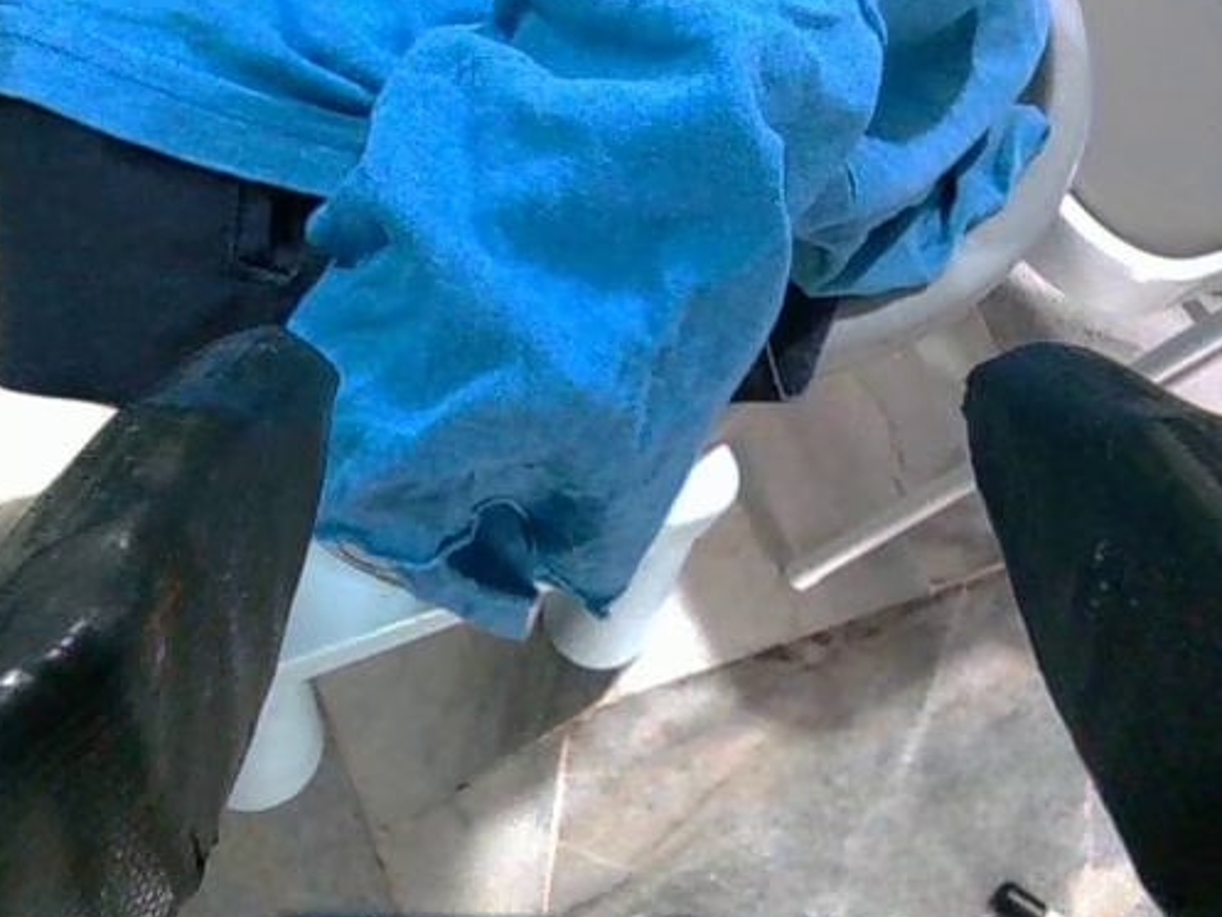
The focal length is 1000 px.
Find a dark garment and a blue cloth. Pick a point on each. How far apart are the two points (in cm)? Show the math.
Dark garment: at (138, 256), depth ≈ 17.1 cm
Blue cloth: at (613, 55), depth ≈ 15.0 cm
Offset in the image plane ≈ 8.6 cm
Depth offset = 17.1 - 15.0 = 2.1 cm
Distance = sqrt(offset in the image plane^2 + depth offset^2) = sqrt(8.6^2 + 2.1^2) = 8.9 cm
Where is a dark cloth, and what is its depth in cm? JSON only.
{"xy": [1188, 581], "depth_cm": 6.8}
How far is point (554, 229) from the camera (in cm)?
14.5
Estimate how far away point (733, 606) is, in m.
0.78
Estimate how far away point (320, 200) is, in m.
0.17
